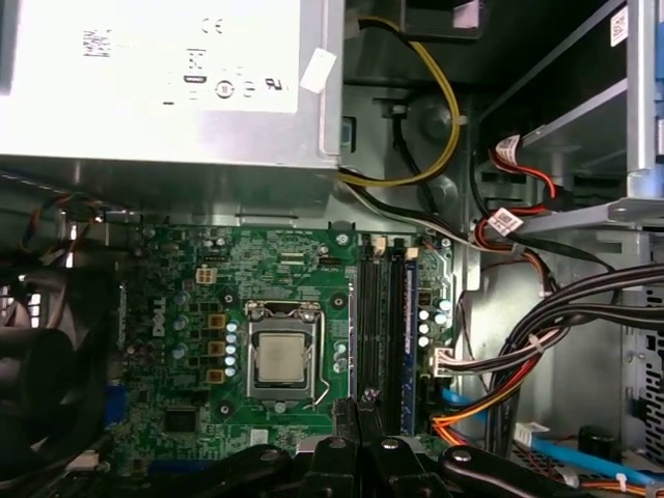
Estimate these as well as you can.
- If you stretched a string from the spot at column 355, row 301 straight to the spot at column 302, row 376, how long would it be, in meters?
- 0.062 m
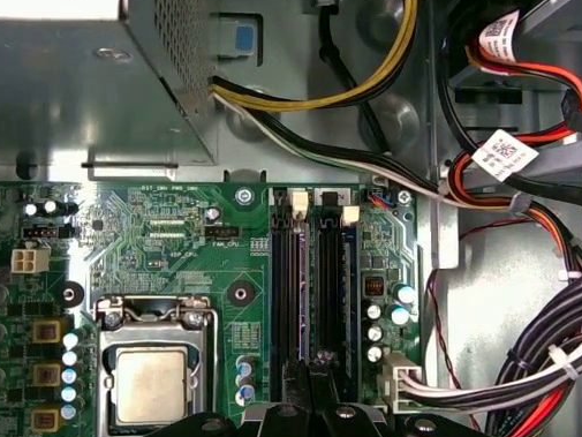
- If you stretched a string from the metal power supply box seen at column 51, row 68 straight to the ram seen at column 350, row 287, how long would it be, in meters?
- 0.136 m
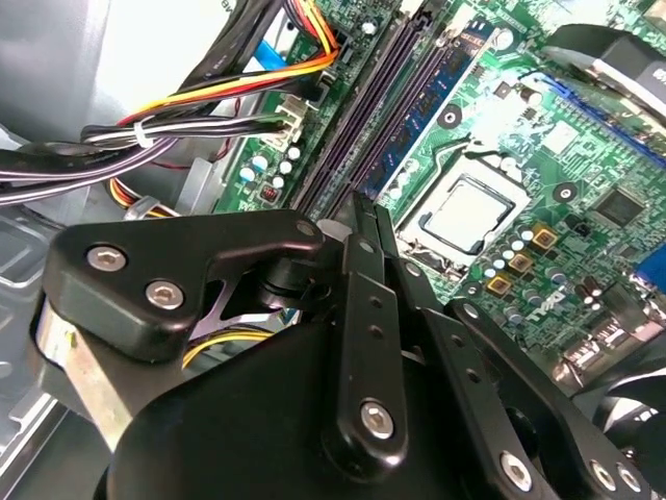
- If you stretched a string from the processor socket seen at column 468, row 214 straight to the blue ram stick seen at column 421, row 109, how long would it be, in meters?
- 0.061 m
